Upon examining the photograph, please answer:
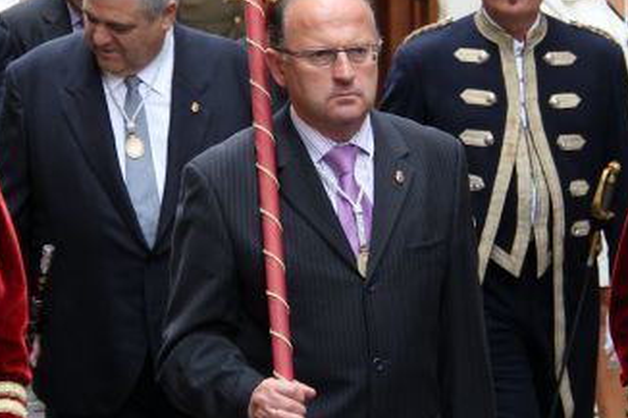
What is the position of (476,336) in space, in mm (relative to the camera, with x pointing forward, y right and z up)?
(5861, 328, -256)

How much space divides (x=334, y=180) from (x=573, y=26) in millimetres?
1889

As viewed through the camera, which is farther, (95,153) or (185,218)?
(95,153)

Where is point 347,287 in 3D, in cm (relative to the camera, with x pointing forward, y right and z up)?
(570, 7, -15)

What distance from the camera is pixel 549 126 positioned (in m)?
7.47

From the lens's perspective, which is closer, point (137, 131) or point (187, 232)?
point (187, 232)

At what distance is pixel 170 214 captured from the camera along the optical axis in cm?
705

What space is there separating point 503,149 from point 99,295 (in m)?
1.15

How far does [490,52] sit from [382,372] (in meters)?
2.00

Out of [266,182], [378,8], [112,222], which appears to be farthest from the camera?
[378,8]

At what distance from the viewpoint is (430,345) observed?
5783 millimetres

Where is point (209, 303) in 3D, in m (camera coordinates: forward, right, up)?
(5.71, -0.21, -0.19)

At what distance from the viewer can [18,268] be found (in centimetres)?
574

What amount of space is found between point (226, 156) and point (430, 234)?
0.44m

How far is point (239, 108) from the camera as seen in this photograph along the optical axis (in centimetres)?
723

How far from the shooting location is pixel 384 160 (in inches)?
230

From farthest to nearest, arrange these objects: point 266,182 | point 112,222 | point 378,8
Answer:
point 378,8 → point 112,222 → point 266,182

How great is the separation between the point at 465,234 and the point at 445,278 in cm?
11

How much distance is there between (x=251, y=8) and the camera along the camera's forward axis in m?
5.73

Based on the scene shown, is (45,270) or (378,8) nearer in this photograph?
(45,270)

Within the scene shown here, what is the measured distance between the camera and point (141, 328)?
7036mm

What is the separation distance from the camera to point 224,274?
5715mm

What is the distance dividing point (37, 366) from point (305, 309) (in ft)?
5.29
